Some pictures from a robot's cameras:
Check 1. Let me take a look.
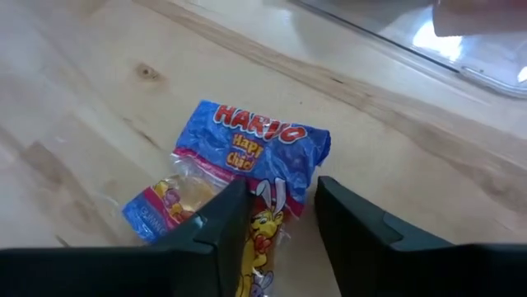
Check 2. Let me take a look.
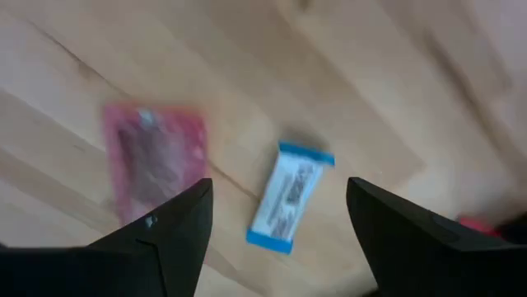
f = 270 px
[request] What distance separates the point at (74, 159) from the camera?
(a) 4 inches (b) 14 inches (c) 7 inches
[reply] (c)
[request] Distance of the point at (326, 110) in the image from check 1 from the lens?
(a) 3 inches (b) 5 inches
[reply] (b)
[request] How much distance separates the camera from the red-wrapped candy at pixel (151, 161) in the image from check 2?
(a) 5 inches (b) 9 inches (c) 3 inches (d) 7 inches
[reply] (d)
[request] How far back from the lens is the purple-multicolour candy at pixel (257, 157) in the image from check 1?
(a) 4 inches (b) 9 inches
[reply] (a)
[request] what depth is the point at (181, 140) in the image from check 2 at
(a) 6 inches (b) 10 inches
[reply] (a)
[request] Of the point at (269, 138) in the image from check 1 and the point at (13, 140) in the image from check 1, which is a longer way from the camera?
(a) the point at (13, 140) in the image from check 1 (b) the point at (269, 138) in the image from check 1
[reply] (a)
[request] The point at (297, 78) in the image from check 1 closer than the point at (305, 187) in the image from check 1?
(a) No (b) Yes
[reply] (a)
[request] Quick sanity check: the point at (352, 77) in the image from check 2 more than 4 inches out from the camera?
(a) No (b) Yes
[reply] (b)
